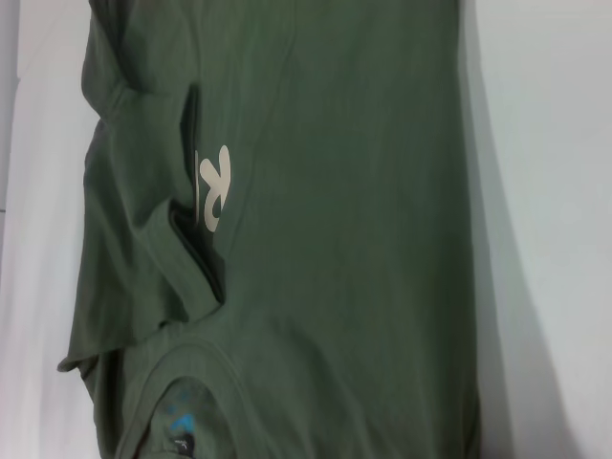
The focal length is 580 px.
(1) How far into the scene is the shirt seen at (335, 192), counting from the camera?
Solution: 0.28 m.
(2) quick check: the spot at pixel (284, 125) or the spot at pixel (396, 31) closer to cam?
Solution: The spot at pixel (396, 31).
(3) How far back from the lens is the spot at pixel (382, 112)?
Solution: 0.26 m.
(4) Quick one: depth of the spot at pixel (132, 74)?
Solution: 0.47 m.
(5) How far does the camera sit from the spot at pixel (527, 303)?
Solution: 0.22 m.
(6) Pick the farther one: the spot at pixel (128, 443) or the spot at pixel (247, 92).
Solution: The spot at pixel (128, 443).
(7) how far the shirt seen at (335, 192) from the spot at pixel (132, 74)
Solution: 0.27 m.
